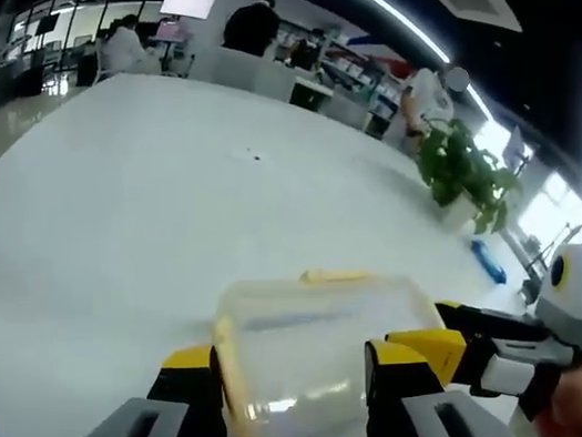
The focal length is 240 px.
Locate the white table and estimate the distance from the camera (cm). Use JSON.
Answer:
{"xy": [133, 215], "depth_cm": 20.7}

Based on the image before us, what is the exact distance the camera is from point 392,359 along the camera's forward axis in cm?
7.9

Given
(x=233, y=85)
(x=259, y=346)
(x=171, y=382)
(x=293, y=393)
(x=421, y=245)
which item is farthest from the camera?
(x=233, y=85)

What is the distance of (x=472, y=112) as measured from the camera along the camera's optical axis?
13.228 feet

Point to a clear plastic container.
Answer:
(317, 315)

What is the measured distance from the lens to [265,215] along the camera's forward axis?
0.291 m

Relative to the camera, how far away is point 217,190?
29.2 centimetres

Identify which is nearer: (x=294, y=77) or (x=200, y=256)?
(x=200, y=256)

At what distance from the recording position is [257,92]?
0.861m

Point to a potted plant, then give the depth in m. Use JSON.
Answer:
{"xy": [466, 164], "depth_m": 0.483}

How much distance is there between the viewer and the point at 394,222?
17.15 inches

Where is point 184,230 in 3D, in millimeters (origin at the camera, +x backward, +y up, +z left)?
(-223, -10, 109)

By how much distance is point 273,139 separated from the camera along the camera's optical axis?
0.504 metres

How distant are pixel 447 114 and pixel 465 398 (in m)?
1.713

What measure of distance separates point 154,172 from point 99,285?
0.174 meters

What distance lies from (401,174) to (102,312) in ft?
2.937

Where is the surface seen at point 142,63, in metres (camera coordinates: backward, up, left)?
(-1.443, 1.419, 1.325)

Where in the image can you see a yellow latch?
[338,274]

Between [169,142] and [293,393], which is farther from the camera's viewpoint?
[169,142]

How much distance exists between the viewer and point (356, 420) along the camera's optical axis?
12.7 centimetres

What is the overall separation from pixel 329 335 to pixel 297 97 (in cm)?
330.2
